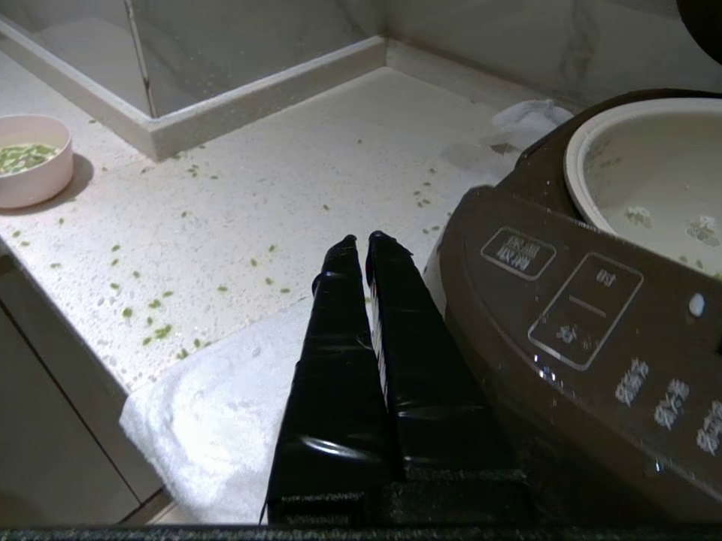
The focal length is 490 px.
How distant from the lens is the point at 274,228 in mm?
474

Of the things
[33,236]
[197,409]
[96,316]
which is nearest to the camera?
[197,409]

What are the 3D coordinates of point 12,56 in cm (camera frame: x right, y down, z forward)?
(-52.7, -32.4, 69.8)

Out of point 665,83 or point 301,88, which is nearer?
point 665,83

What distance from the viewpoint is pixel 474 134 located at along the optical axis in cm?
63.3

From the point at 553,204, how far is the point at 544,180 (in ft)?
0.067

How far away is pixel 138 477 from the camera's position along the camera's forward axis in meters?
0.891

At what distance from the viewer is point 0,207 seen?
457 mm

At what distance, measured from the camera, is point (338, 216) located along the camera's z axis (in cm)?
49.3

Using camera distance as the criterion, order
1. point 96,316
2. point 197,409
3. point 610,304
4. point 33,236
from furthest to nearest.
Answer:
point 33,236 → point 96,316 → point 197,409 → point 610,304

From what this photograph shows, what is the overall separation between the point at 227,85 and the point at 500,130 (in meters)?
0.328

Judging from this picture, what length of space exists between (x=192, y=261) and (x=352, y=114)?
0.330 meters

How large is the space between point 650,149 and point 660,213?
5.7 cm

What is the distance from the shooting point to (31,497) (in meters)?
0.705

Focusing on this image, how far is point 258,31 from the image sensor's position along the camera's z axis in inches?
22.68

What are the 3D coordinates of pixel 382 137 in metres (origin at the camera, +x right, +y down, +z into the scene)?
(0.025, -0.168, 0.615)

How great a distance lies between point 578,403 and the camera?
0.448ft

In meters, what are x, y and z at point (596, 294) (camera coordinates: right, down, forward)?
(0.075, 0.008, 0.161)

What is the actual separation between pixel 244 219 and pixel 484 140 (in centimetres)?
32.9

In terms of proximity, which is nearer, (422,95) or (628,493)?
(628,493)

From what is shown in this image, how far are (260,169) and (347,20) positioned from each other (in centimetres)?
29.5

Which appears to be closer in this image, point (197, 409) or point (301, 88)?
point (197, 409)

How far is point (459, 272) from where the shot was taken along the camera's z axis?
0.568 ft
